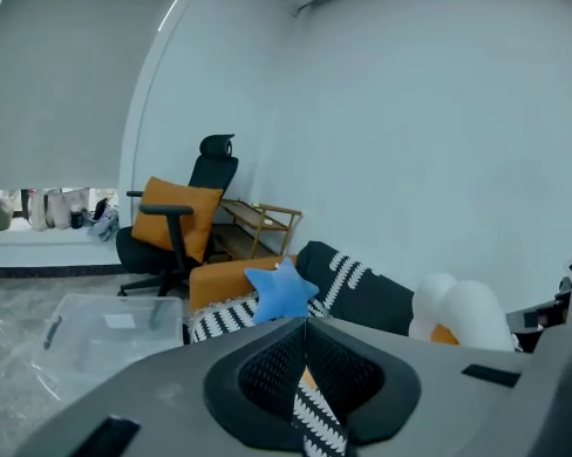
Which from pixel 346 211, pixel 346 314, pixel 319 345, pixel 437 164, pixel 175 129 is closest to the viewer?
pixel 319 345

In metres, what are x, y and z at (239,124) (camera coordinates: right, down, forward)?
(-0.375, -0.820, 1.284)

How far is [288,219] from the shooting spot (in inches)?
46.72

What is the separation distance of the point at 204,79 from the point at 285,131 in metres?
0.719

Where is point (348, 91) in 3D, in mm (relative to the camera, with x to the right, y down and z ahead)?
(346, -789, 835)

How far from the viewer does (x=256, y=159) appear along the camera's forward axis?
4.860 feet

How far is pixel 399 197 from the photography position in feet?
2.217

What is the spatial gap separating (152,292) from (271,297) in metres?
0.982

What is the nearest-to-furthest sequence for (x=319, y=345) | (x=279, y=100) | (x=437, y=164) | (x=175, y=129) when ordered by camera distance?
(x=319, y=345) < (x=437, y=164) < (x=175, y=129) < (x=279, y=100)

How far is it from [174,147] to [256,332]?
1.415m

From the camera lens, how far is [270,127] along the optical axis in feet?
4.471

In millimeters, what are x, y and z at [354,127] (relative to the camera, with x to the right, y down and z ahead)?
(354, -540, 824)

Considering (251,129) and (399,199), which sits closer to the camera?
(399,199)

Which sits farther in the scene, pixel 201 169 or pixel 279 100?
pixel 279 100

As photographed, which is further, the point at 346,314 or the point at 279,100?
the point at 279,100

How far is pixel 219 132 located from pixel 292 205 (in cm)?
79.5

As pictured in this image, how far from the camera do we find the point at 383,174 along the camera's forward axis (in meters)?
0.725

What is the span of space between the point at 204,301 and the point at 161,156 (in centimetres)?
103.9

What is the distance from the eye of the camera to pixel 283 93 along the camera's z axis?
1262 millimetres

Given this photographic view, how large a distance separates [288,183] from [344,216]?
1.607 feet

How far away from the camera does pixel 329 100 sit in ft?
3.062

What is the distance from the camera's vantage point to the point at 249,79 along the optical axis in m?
1.164

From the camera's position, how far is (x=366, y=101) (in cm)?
76.2
